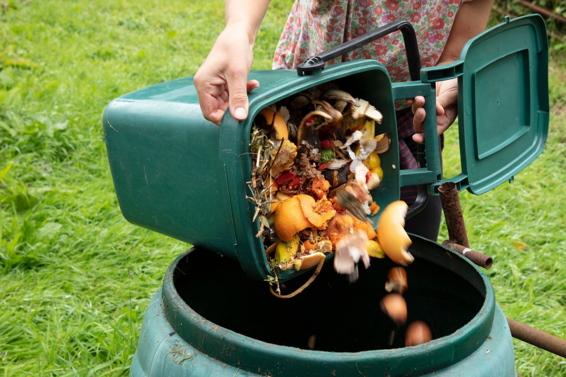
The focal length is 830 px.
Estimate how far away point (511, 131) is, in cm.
117.7
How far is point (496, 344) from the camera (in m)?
0.889
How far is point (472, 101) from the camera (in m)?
1.063
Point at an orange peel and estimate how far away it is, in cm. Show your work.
Position in the image: (395, 232)
Opposite edges: (391, 203), (399, 264)
Apparent span = sqrt((399 - 391)**2 + (264 - 203)**2) = 62 px
Real span ~ 7.2 cm
Depth = focal length * real span / apparent span = 830 * 7.2 / 62 = 96.4 cm
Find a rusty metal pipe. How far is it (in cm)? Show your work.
Position in the image: (453, 213)
Opposite edges: (445, 183), (461, 244)
Apparent span = sqrt((461 - 445)**2 + (244 - 183)**2) = 63 px
Real span ~ 8.5 cm
Depth = focal length * real span / apparent span = 830 * 8.5 / 63 = 112.0 cm
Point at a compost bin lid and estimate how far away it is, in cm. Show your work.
Position in the image: (500, 101)
Opposite edges: (484, 192), (512, 21)
Apparent span = sqrt((512 - 484)**2 + (192 - 21)**2) = 173 px
Real span ~ 23.5 cm
Depth = focal length * real span / apparent span = 830 * 23.5 / 173 = 112.7 cm
